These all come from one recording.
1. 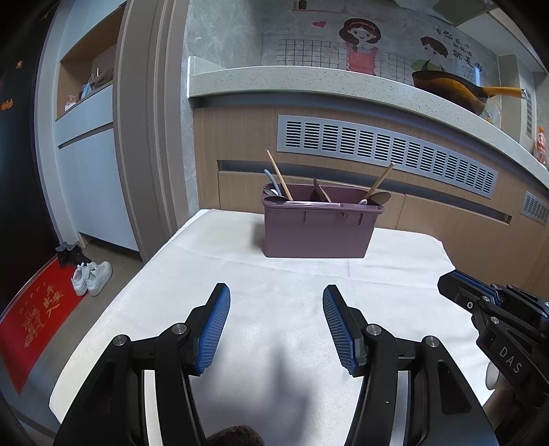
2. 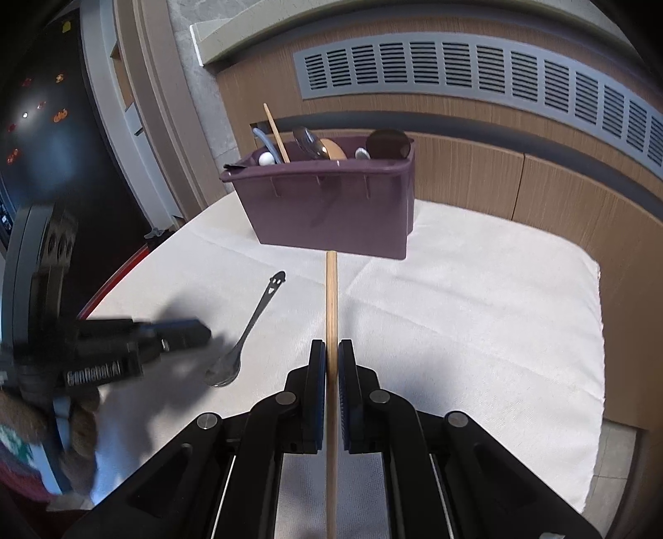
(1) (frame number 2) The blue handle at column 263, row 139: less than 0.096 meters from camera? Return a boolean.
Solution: false
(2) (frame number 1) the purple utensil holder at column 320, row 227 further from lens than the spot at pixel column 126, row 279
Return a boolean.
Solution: false
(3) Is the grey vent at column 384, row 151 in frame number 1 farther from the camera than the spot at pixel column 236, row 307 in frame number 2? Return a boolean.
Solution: true
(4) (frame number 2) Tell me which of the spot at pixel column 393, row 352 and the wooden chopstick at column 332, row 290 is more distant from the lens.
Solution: spot at pixel column 393, row 352
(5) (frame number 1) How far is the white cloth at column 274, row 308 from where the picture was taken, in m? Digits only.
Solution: 0.264
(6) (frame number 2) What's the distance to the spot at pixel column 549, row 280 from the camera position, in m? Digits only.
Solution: 0.192
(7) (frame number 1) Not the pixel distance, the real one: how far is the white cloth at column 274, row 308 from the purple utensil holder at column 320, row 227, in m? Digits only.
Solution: 0.143
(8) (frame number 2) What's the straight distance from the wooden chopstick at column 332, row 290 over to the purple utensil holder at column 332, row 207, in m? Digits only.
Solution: 0.108
